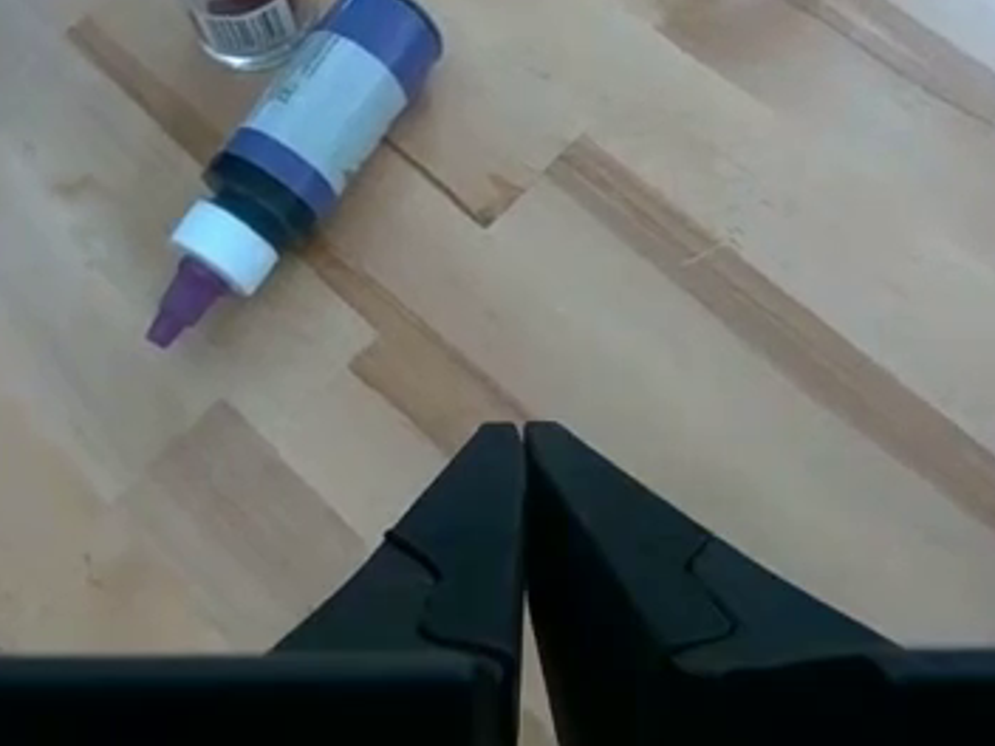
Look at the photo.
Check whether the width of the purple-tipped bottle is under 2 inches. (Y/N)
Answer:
Y
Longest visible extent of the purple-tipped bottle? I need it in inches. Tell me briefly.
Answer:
The length of the purple-tipped bottle is about 4.7 inches.
